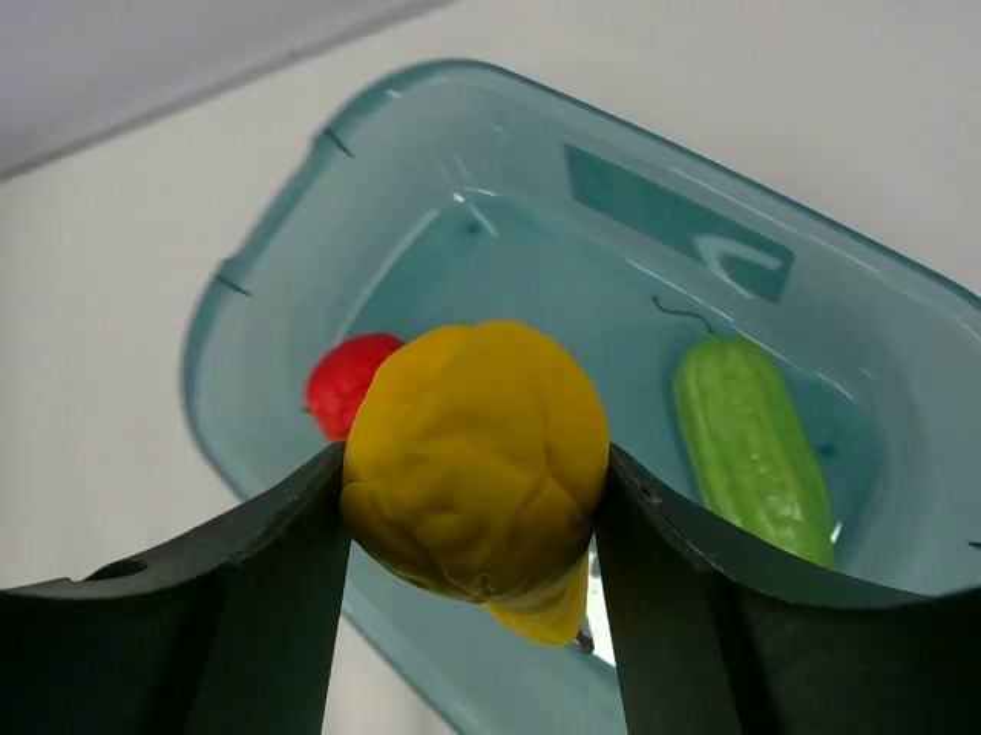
the red round fake food approach depth from the jaw tips - 11 cm
the teal tray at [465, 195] left-right relation to gripper - Left
the red round fake food side relative to gripper (left/right) - Left
